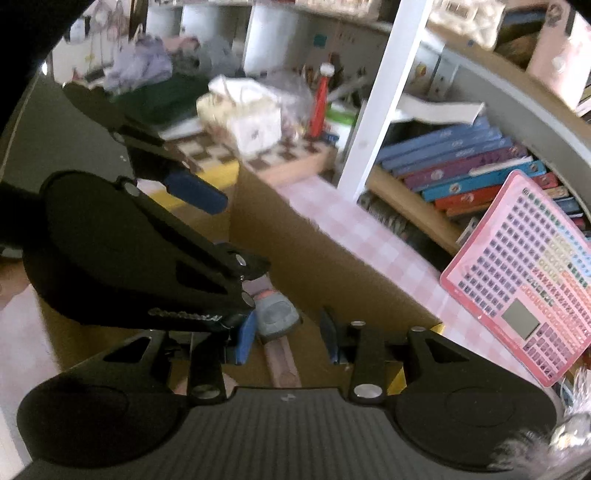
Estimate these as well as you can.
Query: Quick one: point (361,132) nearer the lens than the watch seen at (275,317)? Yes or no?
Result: No
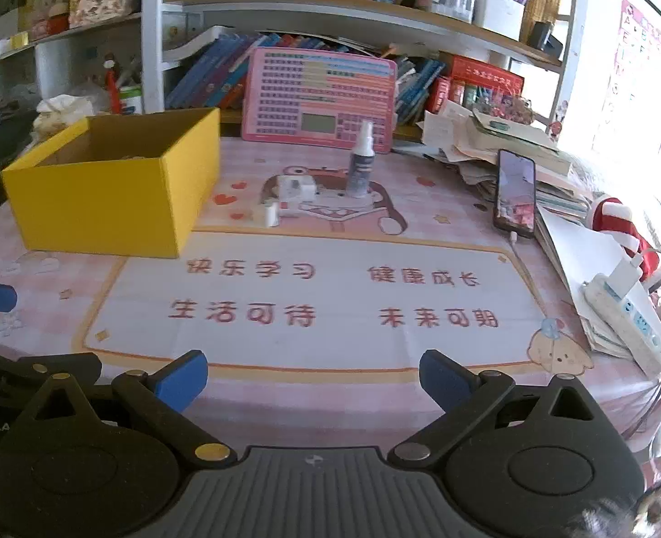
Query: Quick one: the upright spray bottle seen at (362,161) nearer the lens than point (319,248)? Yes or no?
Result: No
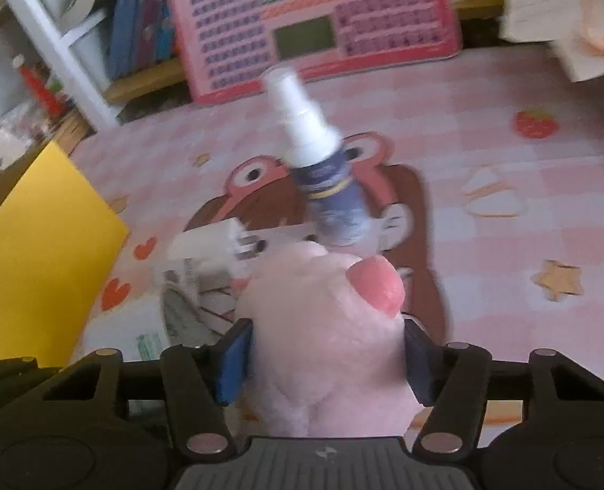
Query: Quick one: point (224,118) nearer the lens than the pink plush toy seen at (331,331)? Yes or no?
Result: No
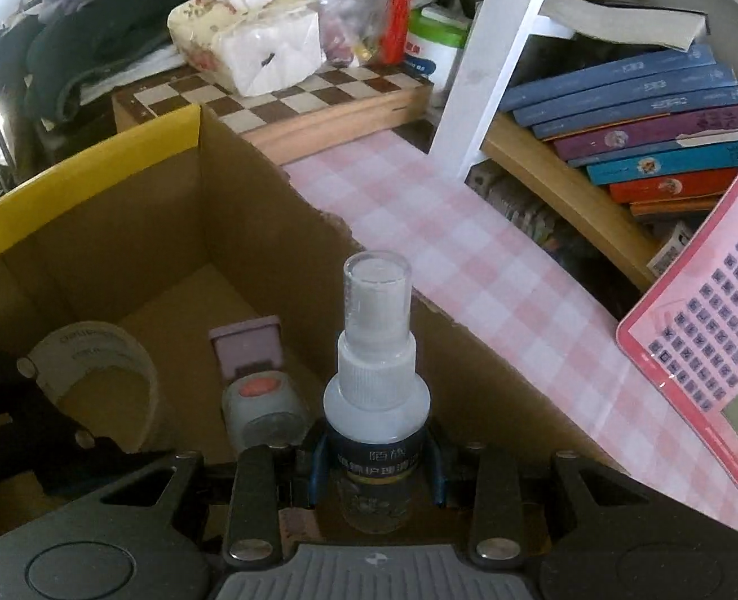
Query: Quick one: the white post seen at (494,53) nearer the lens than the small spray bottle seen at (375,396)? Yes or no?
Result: No
